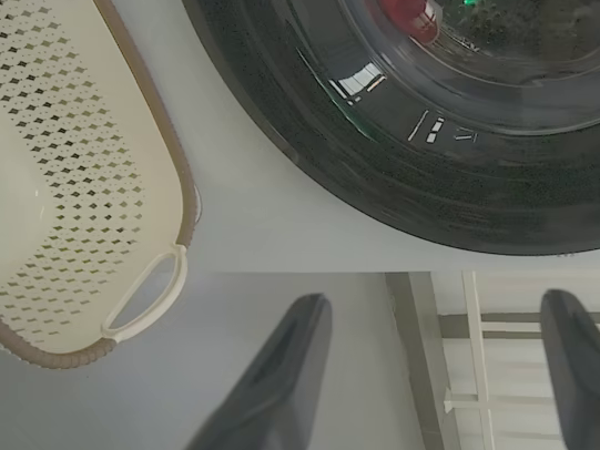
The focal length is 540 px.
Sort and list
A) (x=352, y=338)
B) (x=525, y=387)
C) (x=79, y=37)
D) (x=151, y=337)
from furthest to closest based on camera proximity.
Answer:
1. (x=525, y=387)
2. (x=352, y=338)
3. (x=151, y=337)
4. (x=79, y=37)

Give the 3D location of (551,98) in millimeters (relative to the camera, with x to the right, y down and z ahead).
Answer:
(205, -106, 418)

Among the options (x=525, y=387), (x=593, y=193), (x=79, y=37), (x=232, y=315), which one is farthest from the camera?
(x=525, y=387)

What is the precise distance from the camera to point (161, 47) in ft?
1.683

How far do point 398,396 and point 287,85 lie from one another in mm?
1465

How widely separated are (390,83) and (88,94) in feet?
0.900

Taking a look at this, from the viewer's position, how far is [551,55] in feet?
1.409

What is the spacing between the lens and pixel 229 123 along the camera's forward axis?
0.530 meters

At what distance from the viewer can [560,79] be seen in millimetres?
419

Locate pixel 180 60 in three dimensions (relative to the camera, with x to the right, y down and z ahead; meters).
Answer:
(-0.099, -0.141, 0.513)

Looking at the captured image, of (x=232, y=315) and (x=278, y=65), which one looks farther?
(x=232, y=315)

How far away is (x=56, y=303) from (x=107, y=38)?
0.228 m

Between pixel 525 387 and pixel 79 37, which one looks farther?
pixel 525 387

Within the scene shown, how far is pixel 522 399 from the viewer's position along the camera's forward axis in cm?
188.8

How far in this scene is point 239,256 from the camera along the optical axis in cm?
62.6

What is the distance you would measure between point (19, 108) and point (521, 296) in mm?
1555

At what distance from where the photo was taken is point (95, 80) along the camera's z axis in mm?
531

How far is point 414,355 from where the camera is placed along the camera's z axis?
69.50 inches

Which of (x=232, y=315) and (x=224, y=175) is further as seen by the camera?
(x=232, y=315)

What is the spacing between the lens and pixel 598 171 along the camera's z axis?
0.391 m

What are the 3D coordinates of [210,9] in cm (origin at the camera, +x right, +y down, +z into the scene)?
(-6.2, -15.6, 42.8)

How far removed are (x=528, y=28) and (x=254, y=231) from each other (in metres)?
0.336

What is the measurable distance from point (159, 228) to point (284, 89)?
0.205 metres
